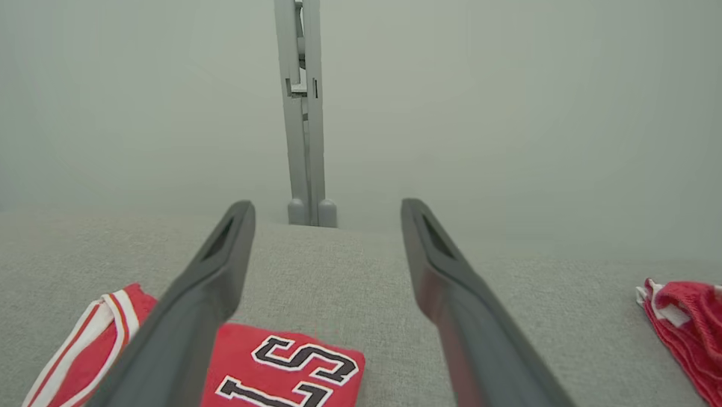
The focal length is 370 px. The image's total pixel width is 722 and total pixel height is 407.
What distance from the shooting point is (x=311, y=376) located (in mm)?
243

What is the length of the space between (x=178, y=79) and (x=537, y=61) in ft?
2.232

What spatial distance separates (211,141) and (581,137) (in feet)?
2.380

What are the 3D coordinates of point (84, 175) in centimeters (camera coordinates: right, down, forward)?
(-70.0, -6.8, 84.9)

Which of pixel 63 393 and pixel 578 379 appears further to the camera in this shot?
pixel 578 379

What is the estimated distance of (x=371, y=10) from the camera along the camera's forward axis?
0.630m

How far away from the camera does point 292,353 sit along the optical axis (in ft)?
0.838

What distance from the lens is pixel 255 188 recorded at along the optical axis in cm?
81.5

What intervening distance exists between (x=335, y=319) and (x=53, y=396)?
20.9 cm

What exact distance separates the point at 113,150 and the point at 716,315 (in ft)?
3.337

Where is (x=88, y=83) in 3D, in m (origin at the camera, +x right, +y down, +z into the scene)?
(-0.608, -0.267, 0.735)

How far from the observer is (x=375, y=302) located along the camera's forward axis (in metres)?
0.345

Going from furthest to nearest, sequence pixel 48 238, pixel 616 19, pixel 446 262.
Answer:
pixel 616 19 → pixel 48 238 → pixel 446 262

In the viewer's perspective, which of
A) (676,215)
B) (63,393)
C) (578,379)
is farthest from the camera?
(676,215)

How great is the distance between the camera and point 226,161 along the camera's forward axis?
792 millimetres

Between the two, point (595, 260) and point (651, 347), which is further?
point (595, 260)

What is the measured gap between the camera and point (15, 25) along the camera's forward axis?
2.255ft

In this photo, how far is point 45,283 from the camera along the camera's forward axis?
1.139 ft

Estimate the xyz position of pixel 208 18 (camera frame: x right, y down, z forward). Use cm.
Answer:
(-29.1, -35.5, 65.6)

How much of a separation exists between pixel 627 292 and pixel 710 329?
84mm

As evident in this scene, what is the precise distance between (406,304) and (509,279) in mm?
117

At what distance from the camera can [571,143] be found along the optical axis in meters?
0.707
